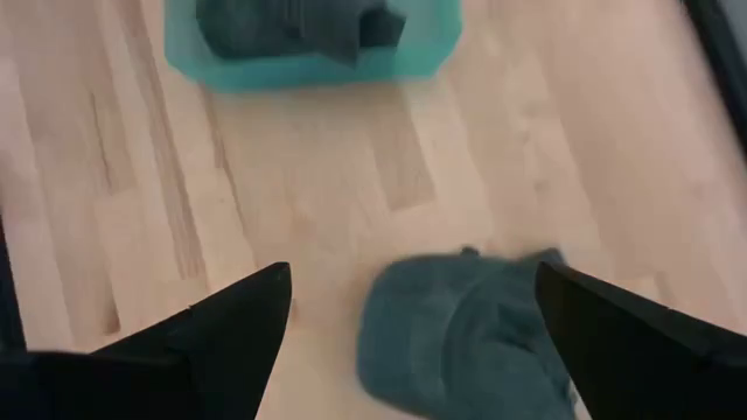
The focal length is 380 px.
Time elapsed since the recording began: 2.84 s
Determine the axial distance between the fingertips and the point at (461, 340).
Around 0.162 meters forward.

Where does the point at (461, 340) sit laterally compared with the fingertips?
0.062 meters right, more or less.

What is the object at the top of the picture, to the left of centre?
It is a teal open container with dark fabric inside it.

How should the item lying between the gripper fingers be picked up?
It should be pinched firmly at a raised fold, since it is soft fabric, and then lifted straight up.

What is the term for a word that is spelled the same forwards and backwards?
Such a word is called a palindrome.

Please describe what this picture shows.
The picture shows a dark fabric item on a light wooden surface between two black gripper fingers, with a teal container holding more dark fabric at the top.

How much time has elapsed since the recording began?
2.84 seconds.

